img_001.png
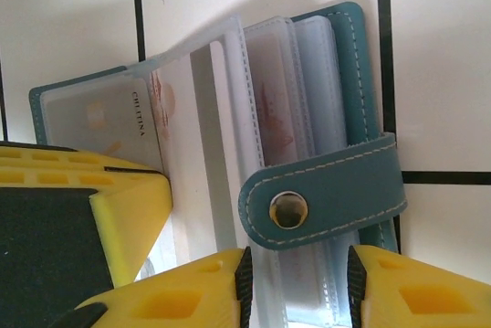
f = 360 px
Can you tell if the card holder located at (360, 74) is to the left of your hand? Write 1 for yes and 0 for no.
0
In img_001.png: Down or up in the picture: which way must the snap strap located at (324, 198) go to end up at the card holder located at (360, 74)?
Up
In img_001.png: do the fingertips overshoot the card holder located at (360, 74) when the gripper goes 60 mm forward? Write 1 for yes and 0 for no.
1
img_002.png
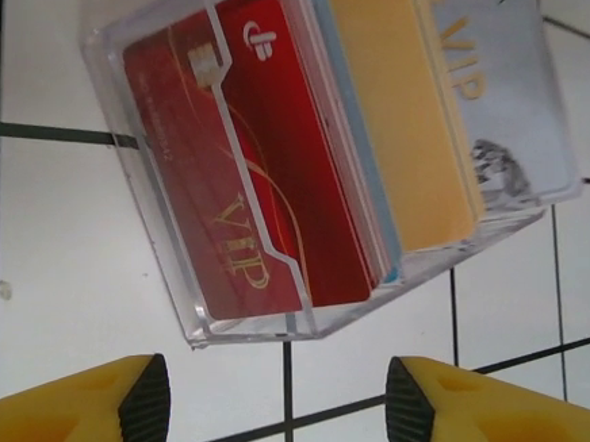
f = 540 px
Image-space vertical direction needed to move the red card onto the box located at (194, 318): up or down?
Down
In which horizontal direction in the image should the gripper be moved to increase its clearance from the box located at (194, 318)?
Right
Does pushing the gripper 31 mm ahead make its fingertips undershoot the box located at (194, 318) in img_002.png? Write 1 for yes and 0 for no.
1
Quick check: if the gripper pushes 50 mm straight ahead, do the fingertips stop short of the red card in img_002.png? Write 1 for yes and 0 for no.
1
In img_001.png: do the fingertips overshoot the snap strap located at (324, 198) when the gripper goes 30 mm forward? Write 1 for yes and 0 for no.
1
